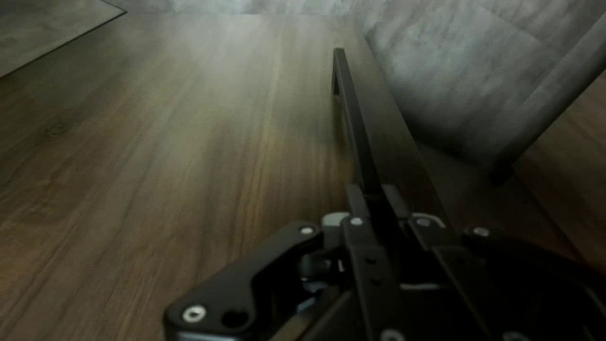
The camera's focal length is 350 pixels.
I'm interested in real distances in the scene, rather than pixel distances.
Operator: What distance separates point (389,18) from point (543,244)? Answer in a sentence.
Robot: From point (389,18) to point (543,244) it is 20.0 in.
Operator: Give me the depth of point (217,303). Answer in a sentence.
Robot: Measured from the camera, point (217,303) is 3.4 in away.
Operator: depth of point (298,262)
Answer in a sentence.
Robot: Seen from the camera, point (298,262) lies at a depth of 4.3 in.
Operator: What's the range from the camera to point (435,136)? Answer in a sentence.
Robot: Point (435,136) has a depth from the camera of 32.8 in.
Operator: i need the depth for point (445,178)
Answer in a sentence.
Robot: Along the camera's viewing axis, point (445,178) is 25.4 in out.
Operator: How much farther off is point (389,18) than point (577,260)? Answer in a sentence.
Robot: Measured from the camera, point (389,18) sits behind point (577,260) by 4.6 in.
Operator: Depth estimate for point (543,244), please. Answer in a sentence.
Robot: The distance between the lens and point (543,244) is 24.7 in.
